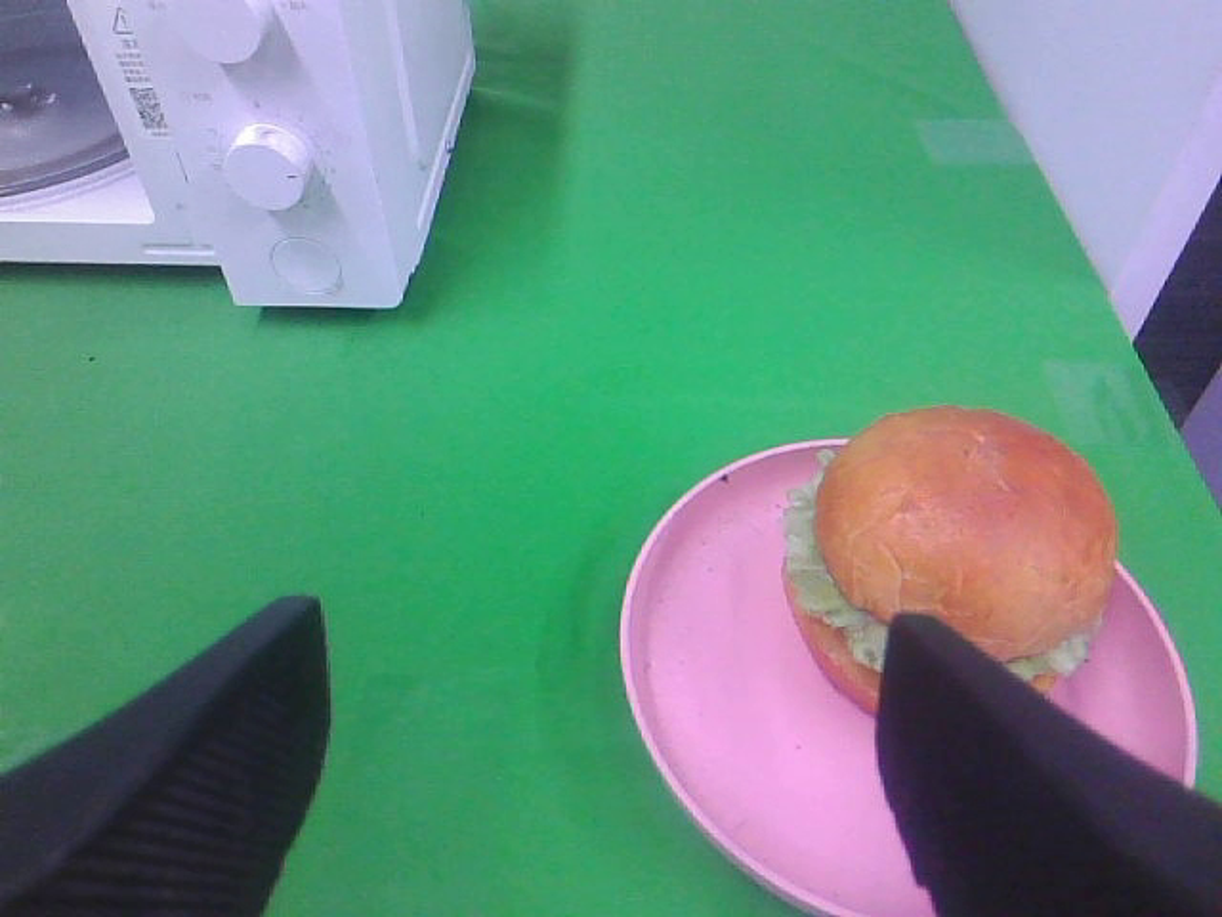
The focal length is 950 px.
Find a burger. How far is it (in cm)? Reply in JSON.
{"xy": [963, 528], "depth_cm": 28.7}
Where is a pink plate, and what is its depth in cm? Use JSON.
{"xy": [726, 690], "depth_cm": 37.0}
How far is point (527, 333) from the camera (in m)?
0.521
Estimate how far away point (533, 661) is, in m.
0.383
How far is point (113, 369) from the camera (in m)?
0.509
